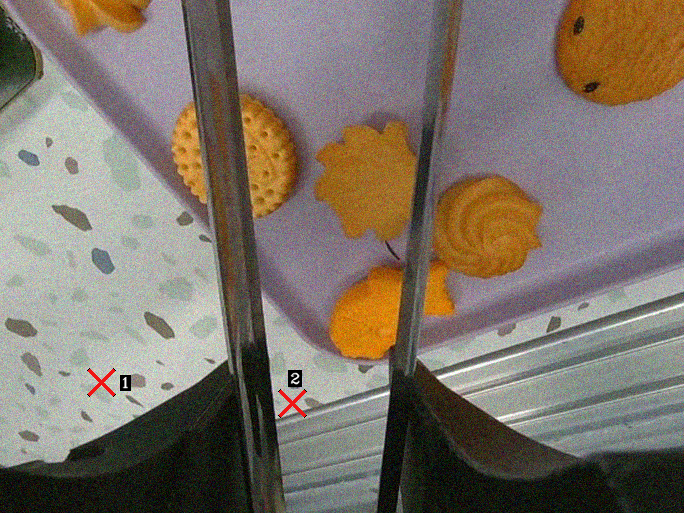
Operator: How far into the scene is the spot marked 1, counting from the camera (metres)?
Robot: The image puts the spot marked 1 at a depth of 0.308 meters.
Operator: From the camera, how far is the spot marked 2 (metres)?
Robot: The z-distance from the camera to the spot marked 2 is 0.280 meters.
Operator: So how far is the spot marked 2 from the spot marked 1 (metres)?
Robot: In the real scene, the spot marked 2 and the spot marked 1 are separated by 0.129 meters, point to point.
